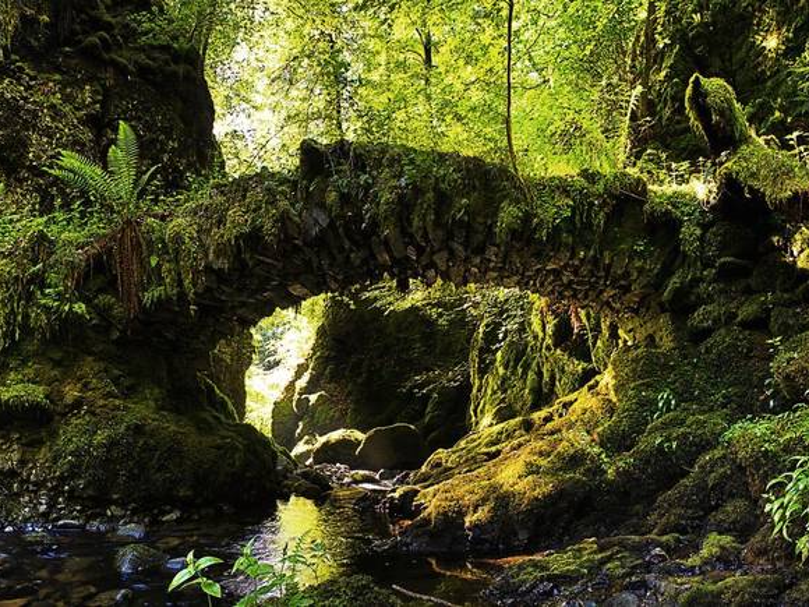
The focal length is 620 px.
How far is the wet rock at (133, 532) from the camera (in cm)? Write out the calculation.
Edge pixels: (117, 529), (147, 533)
True size ≈ 29.7 cm
Apparent size = √((147 − 117)² + (533 − 529)²) = 30 px
Depth = focal length × true size ÷ apparent size = 620 × 29.7 ÷ 30 = 613.8 cm
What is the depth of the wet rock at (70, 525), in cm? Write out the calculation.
Edge pixels: (52, 525), (84, 525)
True size ≈ 32.3 cm
Apparent size = 84 − 52 = 32 px
Depth = focal length × true size ÷ apparent size = 620 × 32.3 ÷ 32 = 625.8 cm
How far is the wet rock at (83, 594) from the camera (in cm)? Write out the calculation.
Edge pixels: (70, 600), (97, 588)
True size ≈ 19.3 cm
Apparent size = √((97 − 70)² + (600 − 588)²) = 30 px
Depth = focal length × true size ÷ apparent size = 620 × 19.3 ÷ 30 = 398.9 cm
